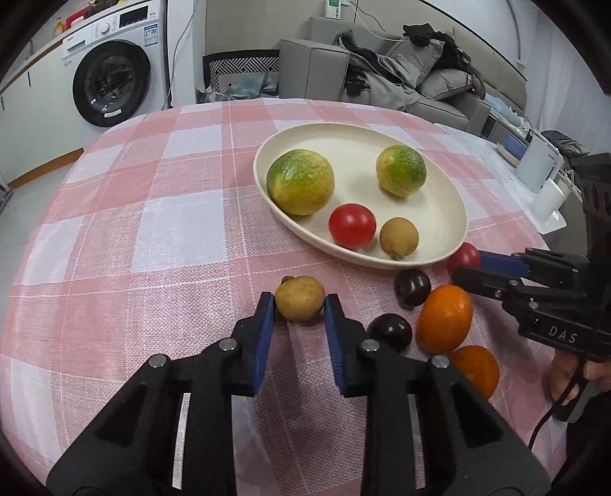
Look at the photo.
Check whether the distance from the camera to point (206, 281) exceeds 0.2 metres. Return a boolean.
False

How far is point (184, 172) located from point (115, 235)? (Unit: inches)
3.7 inches

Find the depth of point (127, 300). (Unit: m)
0.118 metres

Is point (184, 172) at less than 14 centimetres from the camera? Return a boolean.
False

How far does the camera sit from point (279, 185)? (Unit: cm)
14.4 centimetres

